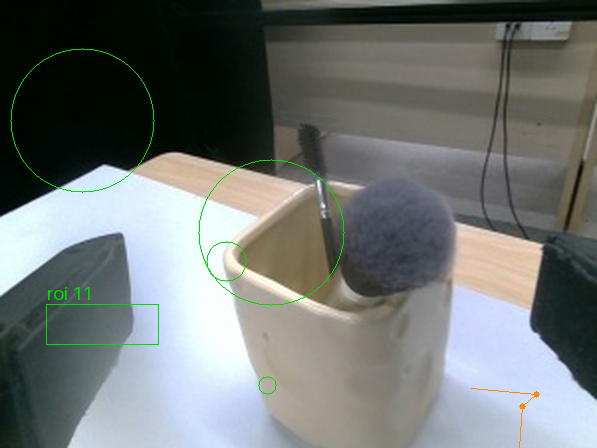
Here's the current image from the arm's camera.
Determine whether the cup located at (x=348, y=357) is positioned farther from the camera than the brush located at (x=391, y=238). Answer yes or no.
yes

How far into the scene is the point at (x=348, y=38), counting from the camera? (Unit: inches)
It's 55 inches away.

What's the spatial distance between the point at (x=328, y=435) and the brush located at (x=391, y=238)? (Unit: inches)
Estimated: 5 inches.

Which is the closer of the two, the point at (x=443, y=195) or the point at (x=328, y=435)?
Pretty sure it's the point at (x=328, y=435).

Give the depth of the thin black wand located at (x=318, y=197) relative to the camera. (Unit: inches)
I'd estimate 9 inches.

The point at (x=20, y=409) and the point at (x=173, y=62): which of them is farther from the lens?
My answer is the point at (x=173, y=62).

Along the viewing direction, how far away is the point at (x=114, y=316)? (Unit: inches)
The camera is 3 inches from the point at (x=114, y=316).

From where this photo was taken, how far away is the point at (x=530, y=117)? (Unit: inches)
The point at (x=530, y=117) sits about 49 inches away.

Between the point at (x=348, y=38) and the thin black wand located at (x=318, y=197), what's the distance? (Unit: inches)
It comes to 52 inches.

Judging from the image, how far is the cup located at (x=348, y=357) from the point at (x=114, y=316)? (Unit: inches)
Roughly 4 inches in a straight line.

